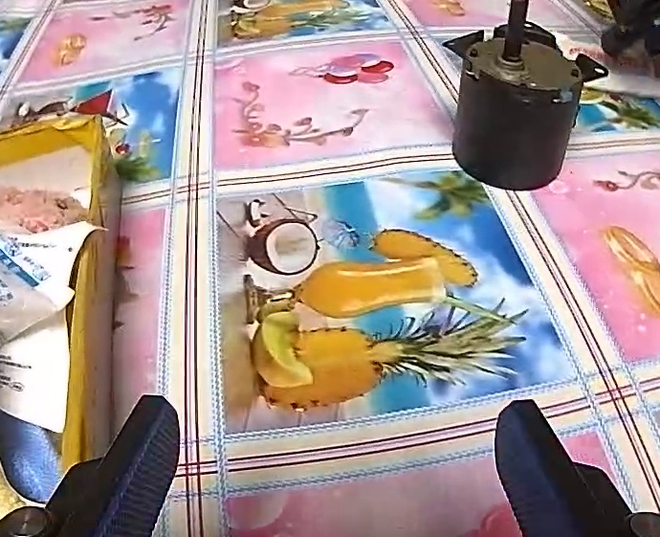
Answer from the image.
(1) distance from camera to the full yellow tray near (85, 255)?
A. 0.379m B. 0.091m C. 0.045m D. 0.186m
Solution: D.
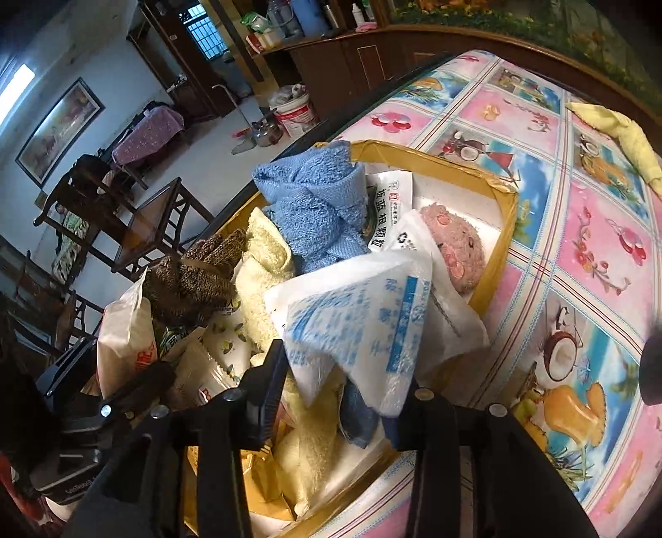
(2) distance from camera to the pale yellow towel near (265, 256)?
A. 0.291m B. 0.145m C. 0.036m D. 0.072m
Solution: B.
